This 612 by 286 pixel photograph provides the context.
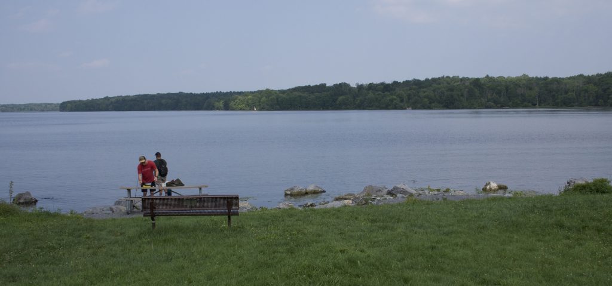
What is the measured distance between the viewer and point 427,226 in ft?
31.6

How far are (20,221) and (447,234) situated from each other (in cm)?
991

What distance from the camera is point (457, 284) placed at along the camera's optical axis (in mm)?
6383

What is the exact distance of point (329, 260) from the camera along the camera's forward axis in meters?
7.20

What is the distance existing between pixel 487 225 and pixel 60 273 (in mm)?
7354

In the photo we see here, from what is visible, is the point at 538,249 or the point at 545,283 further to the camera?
the point at 538,249

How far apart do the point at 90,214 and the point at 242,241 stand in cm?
912

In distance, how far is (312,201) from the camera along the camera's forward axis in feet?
70.9

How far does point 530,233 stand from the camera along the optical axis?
28.9ft

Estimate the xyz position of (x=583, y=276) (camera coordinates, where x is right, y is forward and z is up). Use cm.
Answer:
(369, 659, -178)

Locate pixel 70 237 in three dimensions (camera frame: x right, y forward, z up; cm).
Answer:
(-440, 923, -177)

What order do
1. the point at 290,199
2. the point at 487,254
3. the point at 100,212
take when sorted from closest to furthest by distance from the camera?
the point at 487,254 → the point at 100,212 → the point at 290,199

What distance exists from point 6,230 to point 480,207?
33.6 ft

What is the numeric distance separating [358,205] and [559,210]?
17.5ft

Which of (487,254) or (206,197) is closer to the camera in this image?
(487,254)

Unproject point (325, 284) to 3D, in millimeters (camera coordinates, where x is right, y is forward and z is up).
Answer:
(248, 6328, -1811)

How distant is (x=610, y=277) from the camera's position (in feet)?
21.5

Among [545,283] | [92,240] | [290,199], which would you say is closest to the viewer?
[545,283]

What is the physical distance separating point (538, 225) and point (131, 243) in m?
7.47

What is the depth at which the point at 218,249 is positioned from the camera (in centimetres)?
808

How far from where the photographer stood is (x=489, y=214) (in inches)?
412

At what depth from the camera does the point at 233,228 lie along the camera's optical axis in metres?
9.78

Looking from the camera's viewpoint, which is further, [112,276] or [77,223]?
[77,223]
